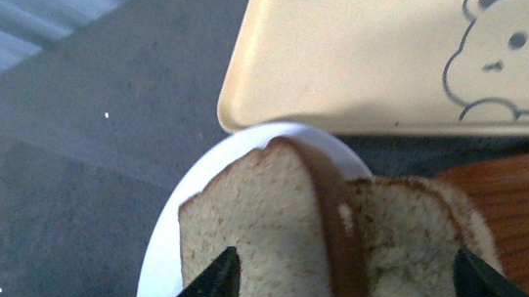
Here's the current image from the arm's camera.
fingertip move to the yellow bear-print tray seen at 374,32 (L/R, U/D, F/B) (centimetres): right 3.3, then up 2.0, then forward 19.6
forward end effector travel left to the plate seen at 159,278 (centimetres): 12.5
gripper centering move for the plate seen at 159,278 (centimetres): left 11.8, then down 13.6
